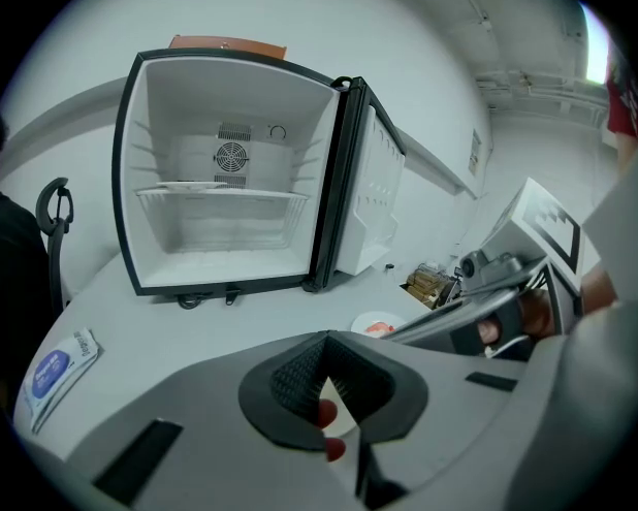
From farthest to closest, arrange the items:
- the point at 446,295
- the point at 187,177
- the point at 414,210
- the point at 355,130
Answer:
the point at 446,295 > the point at 414,210 > the point at 187,177 > the point at 355,130

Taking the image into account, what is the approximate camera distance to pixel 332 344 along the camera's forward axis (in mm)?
94

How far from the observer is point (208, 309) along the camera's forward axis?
0.288 meters

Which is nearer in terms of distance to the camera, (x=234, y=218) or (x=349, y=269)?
(x=349, y=269)

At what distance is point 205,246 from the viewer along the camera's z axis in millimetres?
395

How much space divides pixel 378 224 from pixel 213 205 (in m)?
0.540

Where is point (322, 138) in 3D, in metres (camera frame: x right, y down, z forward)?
(0.006, -0.243, 0.280)

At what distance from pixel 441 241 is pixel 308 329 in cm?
232.5

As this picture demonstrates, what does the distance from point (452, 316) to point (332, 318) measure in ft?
0.940

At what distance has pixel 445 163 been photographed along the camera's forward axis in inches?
41.61

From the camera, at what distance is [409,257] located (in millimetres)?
1615

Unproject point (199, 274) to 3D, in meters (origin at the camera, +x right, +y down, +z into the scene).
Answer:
(-0.257, 0.040, 0.289)

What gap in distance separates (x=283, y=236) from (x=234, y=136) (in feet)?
1.108

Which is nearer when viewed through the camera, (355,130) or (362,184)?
(355,130)

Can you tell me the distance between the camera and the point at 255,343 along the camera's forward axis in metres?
0.248

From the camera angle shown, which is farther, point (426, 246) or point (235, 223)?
point (426, 246)

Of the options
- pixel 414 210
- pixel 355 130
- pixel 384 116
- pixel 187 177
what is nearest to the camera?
pixel 355 130

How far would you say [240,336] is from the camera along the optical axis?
0.832ft

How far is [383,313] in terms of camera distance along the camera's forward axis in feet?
1.112

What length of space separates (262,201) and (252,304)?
1.008 ft

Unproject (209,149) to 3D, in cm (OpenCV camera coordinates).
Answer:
(-30.0, -28.9, 32.6)

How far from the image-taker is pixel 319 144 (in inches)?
11.42

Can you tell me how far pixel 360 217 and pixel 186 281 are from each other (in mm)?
435
